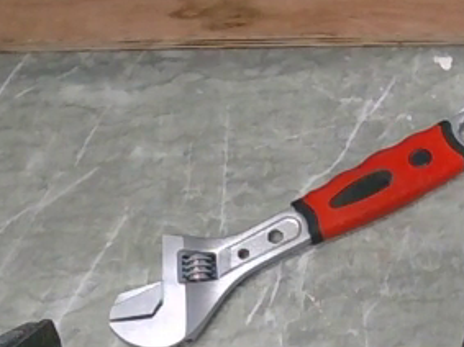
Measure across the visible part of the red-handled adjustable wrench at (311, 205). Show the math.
Actual size ≈ 23.1 cm
Opposite edges: (114, 328), (449, 119)
Size in pixels = √((449 − 114)² + (328 − 119)²) = 395 px
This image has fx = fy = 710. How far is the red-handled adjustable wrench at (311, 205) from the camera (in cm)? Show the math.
Distance = focal length × actual size ÷ size in pixels = 710 × 23.1 ÷ 395 = 41.5 cm
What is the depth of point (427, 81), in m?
0.454
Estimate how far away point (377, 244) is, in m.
0.415
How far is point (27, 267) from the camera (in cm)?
42.5
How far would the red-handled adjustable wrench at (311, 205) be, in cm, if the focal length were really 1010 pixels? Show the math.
Distance = focal length × actual size ÷ size in pixels = 1010 × 23.1 ÷ 395 = 59.1 cm
